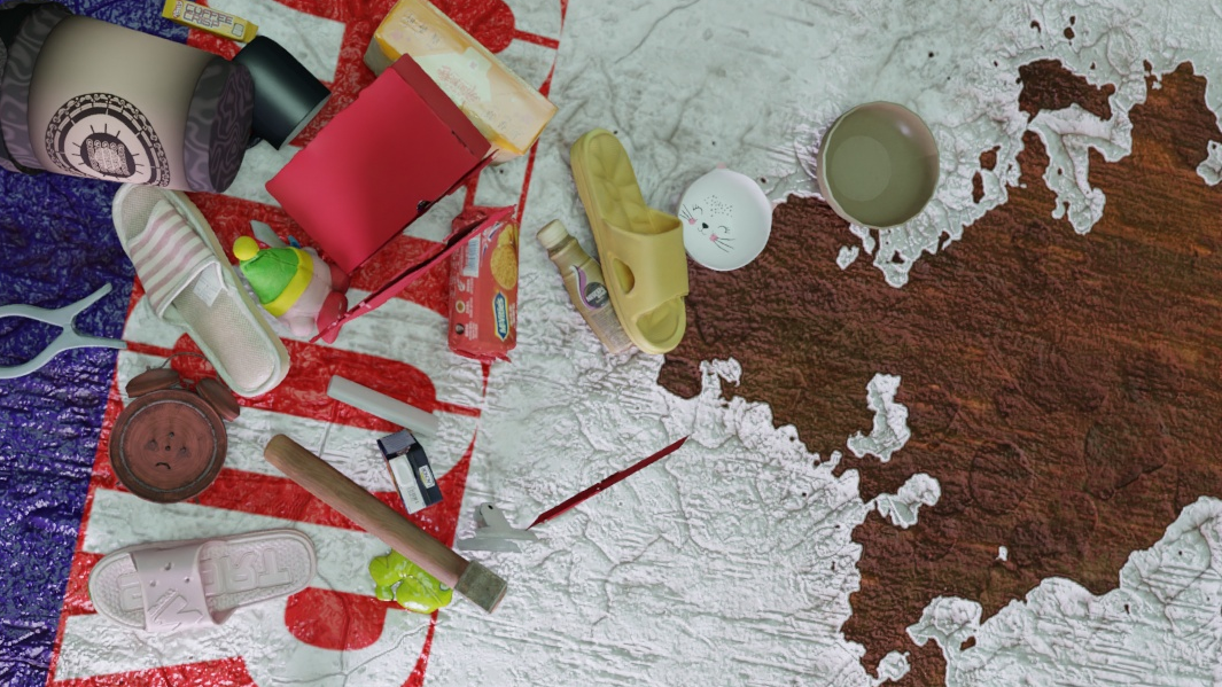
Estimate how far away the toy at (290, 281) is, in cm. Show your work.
Edge pixels: (238, 237), (335, 321)
Real size across the view ≈ 13.4 cm
Apparent size = √((335 - 238)² + (321 - 237)²) = 128 px
Focal length ≈ 1050 px
Depth = focal length · real size / apparent size = 1050 · 13.4 / 128 = 109.9 cm
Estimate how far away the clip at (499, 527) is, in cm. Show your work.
Edge pixels: (459, 539), (536, 539)
Real size across the view ≈ 8.7 cm
Apparent size = 536 - 459 = 77 px
Depth = focal length · real size / apparent size = 1050 · 8.7 / 77 = 118.6 cm
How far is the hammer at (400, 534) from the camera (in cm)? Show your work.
Edge pixels: (267, 442), (502, 600)
Real size across the view ≈ 30.1 cm
Apparent size = √((502 - 267)² + (600 - 442)²) = 283 px
Depth = focal length · real size / apparent size = 1050 · 30.1 / 283 = 111.7 cm
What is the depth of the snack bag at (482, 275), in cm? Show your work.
Edge pixels: (496, 209), (490, 361)
Real size across the view ≈ 16.8 cm
Apparent size = √((496 - 490)² + (361 - 209)²) = 152 px
Depth = focal length · real size / apparent size = 1050 · 16.8 / 152 = 116.1 cm
